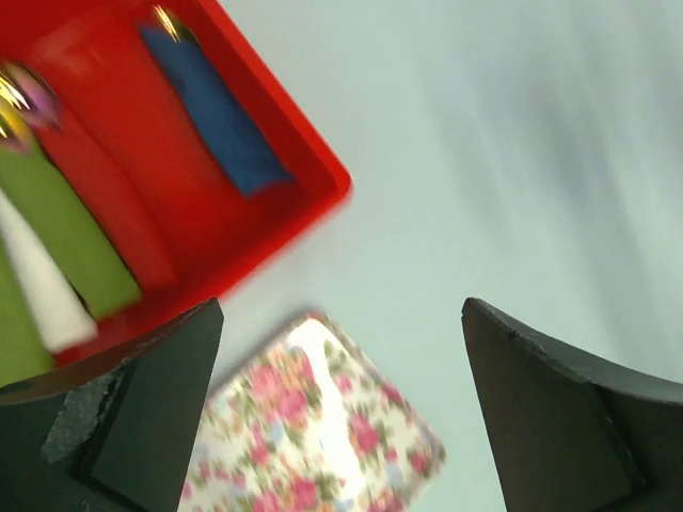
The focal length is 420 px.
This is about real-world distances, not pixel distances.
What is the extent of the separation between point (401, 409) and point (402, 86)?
337 millimetres

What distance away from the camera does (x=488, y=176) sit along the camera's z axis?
457 mm

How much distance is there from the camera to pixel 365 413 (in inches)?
16.58

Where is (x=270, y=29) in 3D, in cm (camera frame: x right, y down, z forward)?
(-7.4, -22.9, 41.1)

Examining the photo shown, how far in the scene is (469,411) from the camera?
0.447 m

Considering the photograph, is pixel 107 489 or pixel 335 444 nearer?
pixel 107 489

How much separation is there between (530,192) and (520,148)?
0.051 metres

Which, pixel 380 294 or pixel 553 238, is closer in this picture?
pixel 380 294

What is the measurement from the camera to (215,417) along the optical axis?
390 mm

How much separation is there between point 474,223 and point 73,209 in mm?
384

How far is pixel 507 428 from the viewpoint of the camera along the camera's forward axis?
0.111 meters

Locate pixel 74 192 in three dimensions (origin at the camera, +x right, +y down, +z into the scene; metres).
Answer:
(-0.231, -0.057, 0.352)

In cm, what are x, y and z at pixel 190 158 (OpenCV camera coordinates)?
(-14.5, -9.4, 38.8)

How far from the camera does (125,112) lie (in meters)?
0.376

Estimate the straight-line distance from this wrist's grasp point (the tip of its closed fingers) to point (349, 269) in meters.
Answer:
0.273

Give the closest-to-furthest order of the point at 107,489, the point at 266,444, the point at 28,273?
the point at 107,489
the point at 28,273
the point at 266,444

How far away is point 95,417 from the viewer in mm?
76

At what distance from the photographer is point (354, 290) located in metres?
0.423

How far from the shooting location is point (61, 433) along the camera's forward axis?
0.067 meters

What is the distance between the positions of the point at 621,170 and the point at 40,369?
0.631 metres

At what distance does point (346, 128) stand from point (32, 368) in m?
0.347

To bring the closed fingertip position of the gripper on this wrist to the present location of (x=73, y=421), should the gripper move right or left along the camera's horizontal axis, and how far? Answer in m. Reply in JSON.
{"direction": "left", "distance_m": 0.044}

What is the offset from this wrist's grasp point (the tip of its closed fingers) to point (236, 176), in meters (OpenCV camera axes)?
(-0.094, -0.091, 0.218)

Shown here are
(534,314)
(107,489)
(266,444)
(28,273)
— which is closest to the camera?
(107,489)

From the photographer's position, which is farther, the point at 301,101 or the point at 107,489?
the point at 301,101

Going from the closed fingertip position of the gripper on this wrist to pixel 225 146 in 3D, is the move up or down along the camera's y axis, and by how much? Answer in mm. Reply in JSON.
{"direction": "up", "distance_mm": 117}

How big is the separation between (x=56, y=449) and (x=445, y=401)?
1.390 feet
